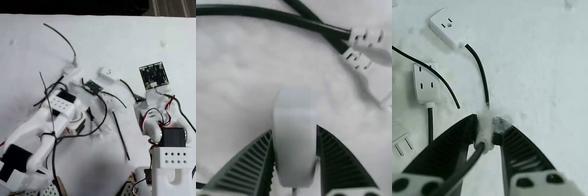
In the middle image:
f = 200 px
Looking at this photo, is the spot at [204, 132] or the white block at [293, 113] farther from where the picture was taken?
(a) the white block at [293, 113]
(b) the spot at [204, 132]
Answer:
b
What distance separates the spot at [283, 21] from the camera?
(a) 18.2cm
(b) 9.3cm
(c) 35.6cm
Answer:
b
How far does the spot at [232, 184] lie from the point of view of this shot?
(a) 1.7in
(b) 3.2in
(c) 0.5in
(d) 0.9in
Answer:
b
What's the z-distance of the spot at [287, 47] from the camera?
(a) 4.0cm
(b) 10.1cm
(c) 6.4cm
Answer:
b
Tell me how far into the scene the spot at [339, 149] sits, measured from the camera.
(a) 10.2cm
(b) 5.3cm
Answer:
a
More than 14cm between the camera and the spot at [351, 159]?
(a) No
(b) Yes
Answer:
a
